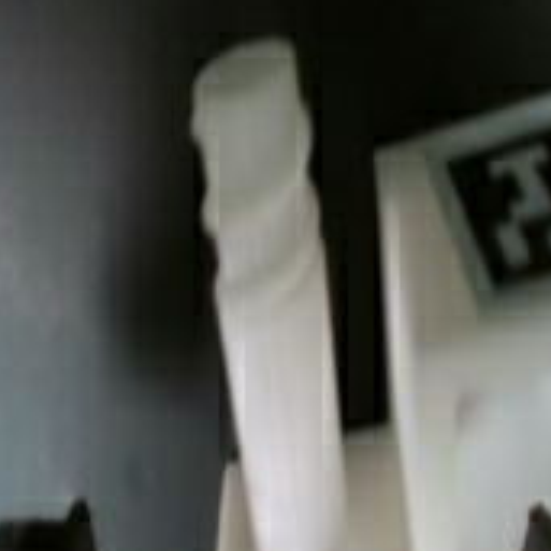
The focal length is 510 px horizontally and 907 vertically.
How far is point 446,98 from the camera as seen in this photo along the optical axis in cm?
7.6

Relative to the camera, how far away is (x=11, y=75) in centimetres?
7.6

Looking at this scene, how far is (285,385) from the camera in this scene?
70 mm

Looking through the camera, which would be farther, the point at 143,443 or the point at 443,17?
the point at 143,443

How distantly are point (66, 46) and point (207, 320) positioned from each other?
32mm

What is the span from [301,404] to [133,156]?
34 millimetres

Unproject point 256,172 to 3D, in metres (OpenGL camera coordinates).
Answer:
(-0.002, 0.007, -0.066)

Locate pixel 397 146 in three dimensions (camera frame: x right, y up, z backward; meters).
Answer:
(0.019, 0.011, -0.078)

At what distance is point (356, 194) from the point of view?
0.081 metres

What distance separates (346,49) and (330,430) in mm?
32

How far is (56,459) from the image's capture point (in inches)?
3.80

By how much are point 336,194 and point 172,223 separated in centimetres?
2.7

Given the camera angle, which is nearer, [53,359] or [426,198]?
[426,198]

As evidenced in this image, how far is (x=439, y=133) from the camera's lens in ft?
0.252

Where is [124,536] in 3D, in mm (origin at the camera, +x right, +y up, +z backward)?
(-30, -29, -102)

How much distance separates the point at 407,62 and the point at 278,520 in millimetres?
43

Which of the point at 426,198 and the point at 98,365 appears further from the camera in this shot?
the point at 98,365

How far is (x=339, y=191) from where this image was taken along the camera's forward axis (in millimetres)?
80

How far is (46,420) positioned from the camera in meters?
0.094

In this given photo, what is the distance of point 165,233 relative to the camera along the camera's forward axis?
0.273 ft
